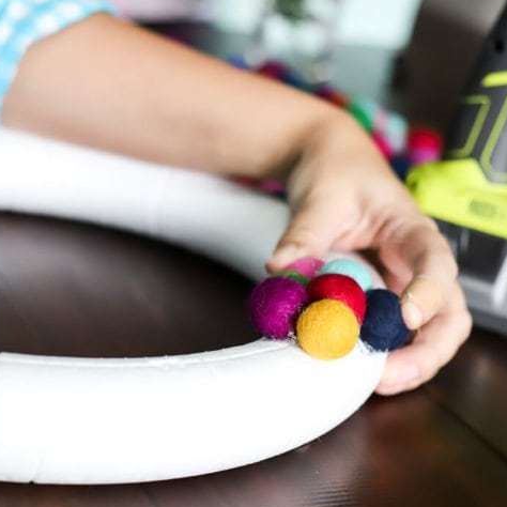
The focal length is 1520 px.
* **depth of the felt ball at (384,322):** 0.598 m.
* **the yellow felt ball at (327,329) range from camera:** 0.575 m.
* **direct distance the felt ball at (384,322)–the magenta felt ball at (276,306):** 0.044 m.
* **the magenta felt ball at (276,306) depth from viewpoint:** 0.588 m.
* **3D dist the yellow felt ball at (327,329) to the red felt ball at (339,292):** 0.020 m.
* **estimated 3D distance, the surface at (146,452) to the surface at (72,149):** 0.229 m.
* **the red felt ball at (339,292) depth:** 0.588 m.
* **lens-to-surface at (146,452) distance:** 0.542 m.
